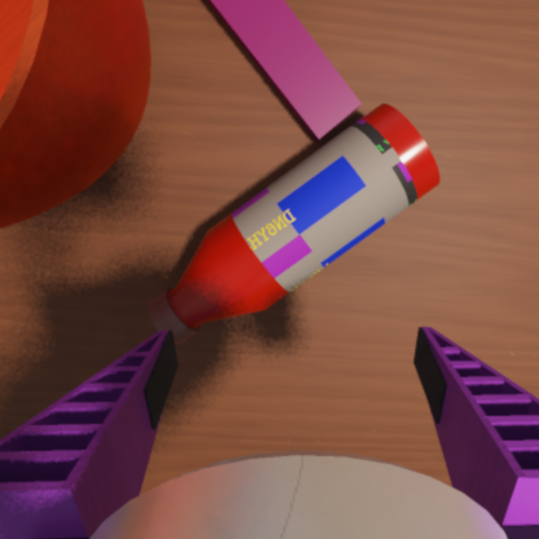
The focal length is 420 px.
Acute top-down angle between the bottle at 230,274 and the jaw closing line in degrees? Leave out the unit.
36
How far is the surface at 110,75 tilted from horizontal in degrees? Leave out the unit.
87
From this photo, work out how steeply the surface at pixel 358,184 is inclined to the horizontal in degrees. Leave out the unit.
3
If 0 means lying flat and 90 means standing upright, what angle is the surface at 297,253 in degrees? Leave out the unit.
20
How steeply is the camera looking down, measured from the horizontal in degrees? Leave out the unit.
79
